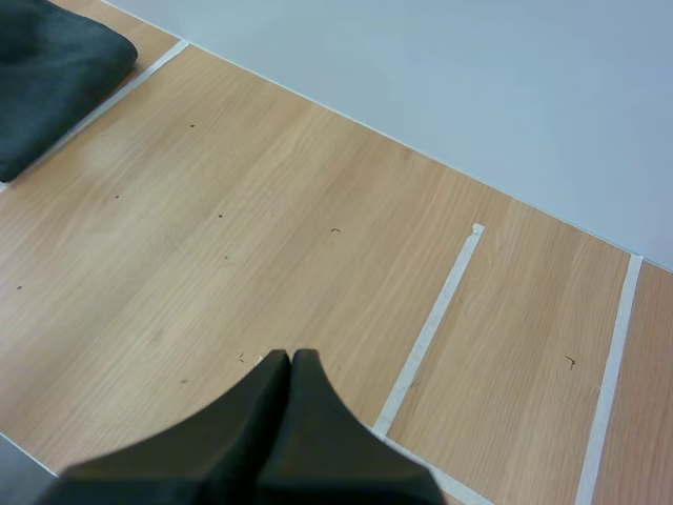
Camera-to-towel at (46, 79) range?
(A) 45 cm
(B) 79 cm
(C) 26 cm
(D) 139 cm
(A) 45 cm
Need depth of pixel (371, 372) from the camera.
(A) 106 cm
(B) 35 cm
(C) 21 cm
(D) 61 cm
(B) 35 cm
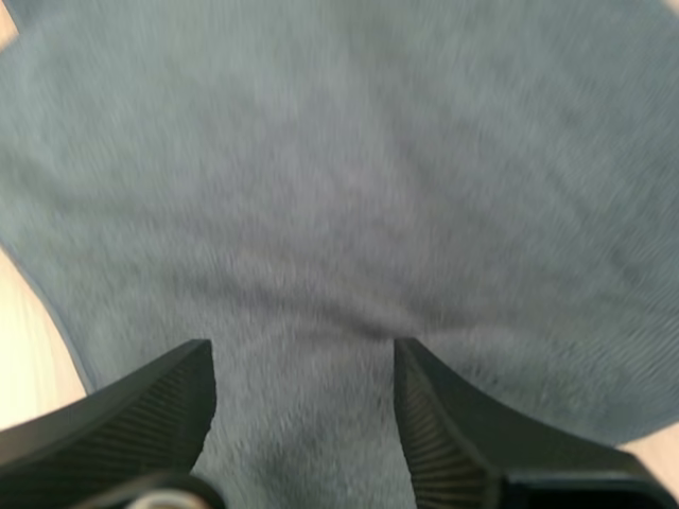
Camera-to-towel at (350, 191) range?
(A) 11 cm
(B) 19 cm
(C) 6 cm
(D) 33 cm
(B) 19 cm
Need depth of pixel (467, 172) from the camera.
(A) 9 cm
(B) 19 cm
(B) 19 cm
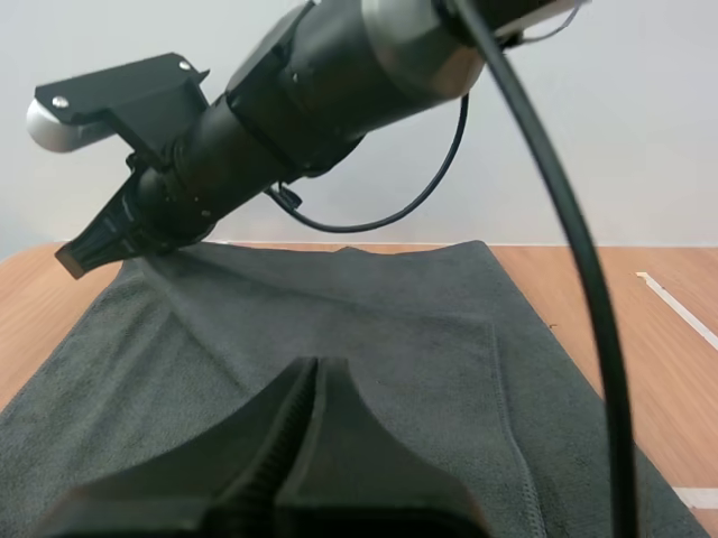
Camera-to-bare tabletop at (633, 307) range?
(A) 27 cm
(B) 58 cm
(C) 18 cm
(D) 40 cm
(D) 40 cm
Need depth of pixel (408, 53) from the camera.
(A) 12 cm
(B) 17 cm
(B) 17 cm
